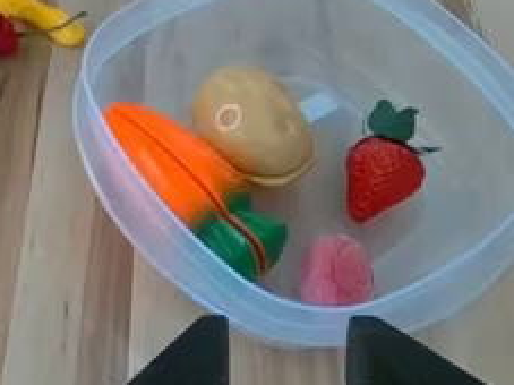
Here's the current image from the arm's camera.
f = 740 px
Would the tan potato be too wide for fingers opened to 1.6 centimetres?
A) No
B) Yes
B
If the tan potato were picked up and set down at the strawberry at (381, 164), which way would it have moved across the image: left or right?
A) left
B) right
B
